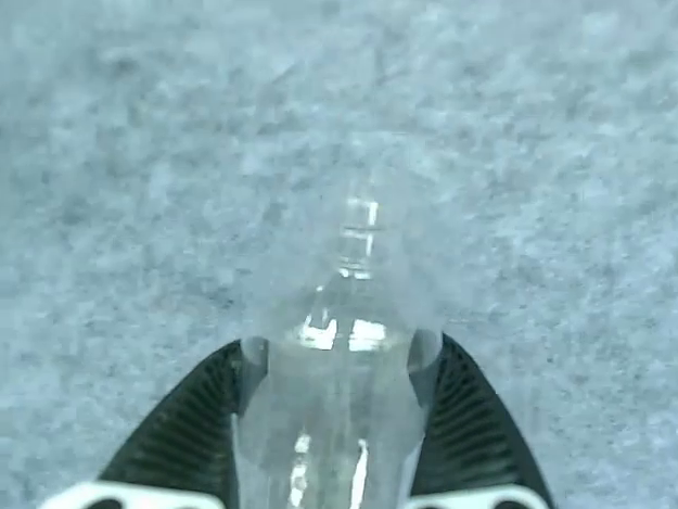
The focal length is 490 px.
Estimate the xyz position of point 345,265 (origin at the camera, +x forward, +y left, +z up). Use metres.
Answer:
(0.121, -0.002, -0.003)

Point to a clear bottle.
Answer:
(340, 321)

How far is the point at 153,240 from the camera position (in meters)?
0.125

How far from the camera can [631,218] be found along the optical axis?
4.69 inches

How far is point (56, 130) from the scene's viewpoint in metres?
0.116

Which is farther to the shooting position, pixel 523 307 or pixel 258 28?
pixel 523 307

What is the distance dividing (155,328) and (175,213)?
33 millimetres

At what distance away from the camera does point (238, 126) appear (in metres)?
0.115

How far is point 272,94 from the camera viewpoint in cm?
11.2

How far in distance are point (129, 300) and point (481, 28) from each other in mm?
108

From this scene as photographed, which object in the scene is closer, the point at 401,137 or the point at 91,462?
the point at 401,137

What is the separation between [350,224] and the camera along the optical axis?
0.399ft

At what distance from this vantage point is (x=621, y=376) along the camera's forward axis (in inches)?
5.27

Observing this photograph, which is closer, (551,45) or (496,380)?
(551,45)

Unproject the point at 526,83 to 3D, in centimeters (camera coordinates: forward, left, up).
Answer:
(10.9, -4.2, 3.9)

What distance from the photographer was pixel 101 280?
12.9cm

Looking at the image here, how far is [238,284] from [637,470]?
13.0 centimetres
